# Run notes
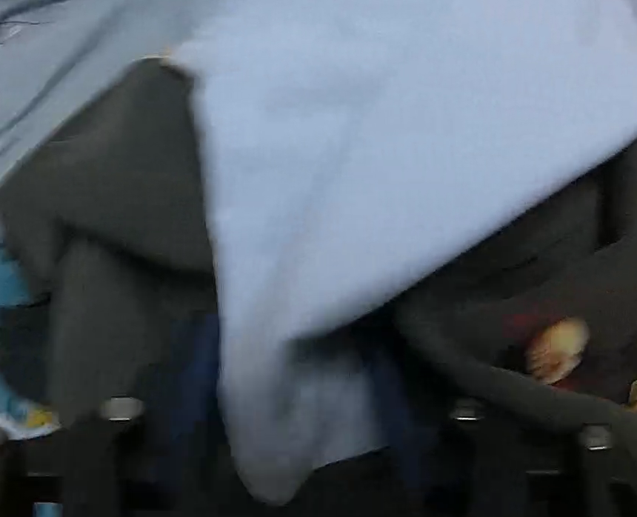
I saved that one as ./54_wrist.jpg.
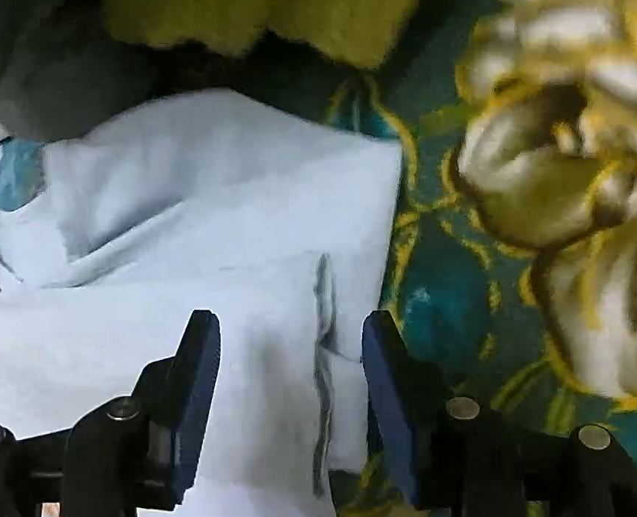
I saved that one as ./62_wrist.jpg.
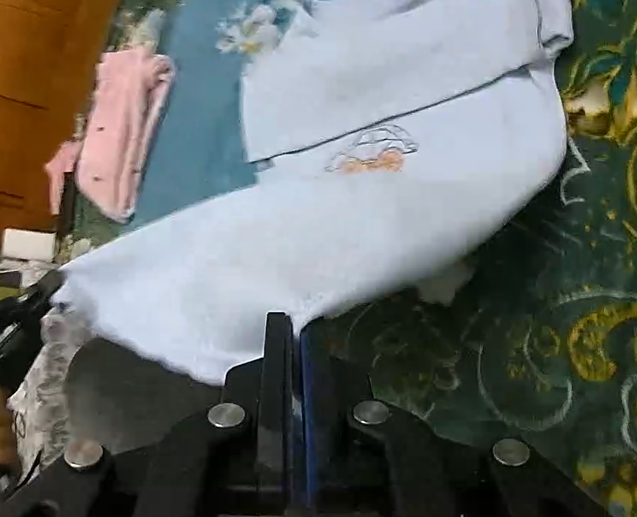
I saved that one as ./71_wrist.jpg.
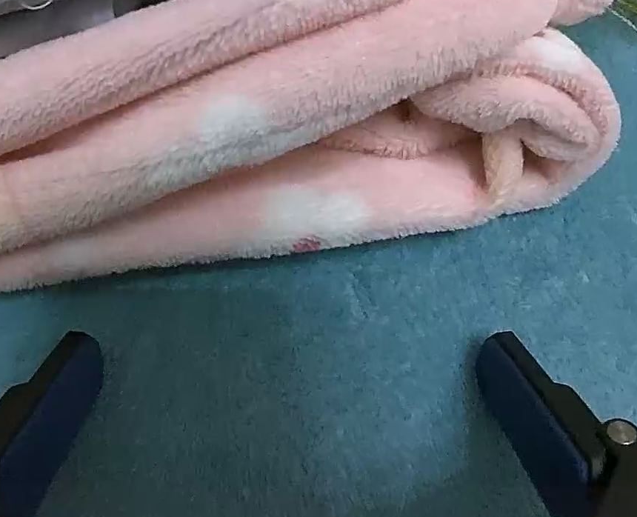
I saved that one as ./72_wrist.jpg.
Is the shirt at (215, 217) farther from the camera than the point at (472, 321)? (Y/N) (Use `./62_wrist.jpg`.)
Y.
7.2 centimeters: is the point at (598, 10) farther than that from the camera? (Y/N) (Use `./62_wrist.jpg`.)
Y.
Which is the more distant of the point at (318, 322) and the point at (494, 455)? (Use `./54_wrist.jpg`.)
The point at (318, 322).
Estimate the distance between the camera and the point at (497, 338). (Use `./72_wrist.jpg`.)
9.3 centimeters.
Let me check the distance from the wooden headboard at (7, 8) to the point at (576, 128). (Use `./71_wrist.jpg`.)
136.1 centimeters.
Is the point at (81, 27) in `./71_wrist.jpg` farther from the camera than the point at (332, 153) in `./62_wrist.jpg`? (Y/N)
Y.
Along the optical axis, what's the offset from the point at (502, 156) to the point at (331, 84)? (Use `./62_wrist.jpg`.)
3.1 centimeters.
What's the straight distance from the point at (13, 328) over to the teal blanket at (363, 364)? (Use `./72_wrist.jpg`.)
8.9 centimeters.
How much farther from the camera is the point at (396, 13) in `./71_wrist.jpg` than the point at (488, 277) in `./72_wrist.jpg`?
24.3 centimeters.
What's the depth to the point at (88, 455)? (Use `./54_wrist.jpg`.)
6.3 centimeters.
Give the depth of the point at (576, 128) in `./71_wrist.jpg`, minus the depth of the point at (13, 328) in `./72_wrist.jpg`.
14.9 centimeters.
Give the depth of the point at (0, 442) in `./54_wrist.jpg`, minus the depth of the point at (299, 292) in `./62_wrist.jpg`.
-10.0 centimeters.
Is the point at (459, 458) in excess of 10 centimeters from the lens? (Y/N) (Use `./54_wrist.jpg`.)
N.
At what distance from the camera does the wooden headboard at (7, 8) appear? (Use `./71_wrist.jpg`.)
90.3 centimeters.
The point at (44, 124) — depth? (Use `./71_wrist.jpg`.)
107.3 centimeters.
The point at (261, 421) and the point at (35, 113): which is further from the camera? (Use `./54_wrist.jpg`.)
The point at (35, 113).
